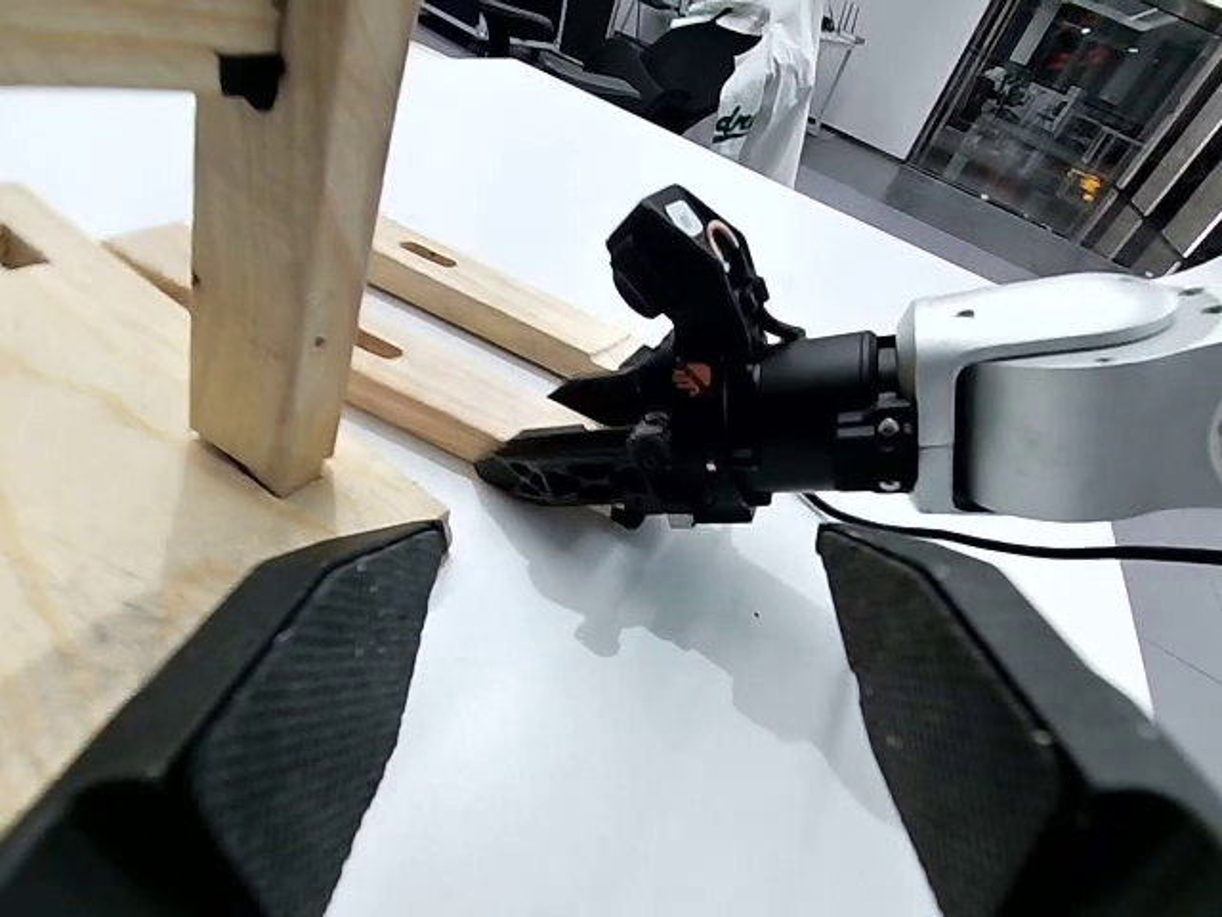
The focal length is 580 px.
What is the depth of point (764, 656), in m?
0.197
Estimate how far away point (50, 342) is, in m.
0.176
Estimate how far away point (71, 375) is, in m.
0.170
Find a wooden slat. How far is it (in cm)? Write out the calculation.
Pixel: (287, 176)
Endpoints: (195, 218), (367, 251)
Apparent size = sqrt((367 - 195)^2 + (251 - 218)^2) = 175 px
Physical size ≈ 3.6 cm
Depth = focal length * physical size / apparent size = 580 * 3.6 / 175 = 11.9 cm
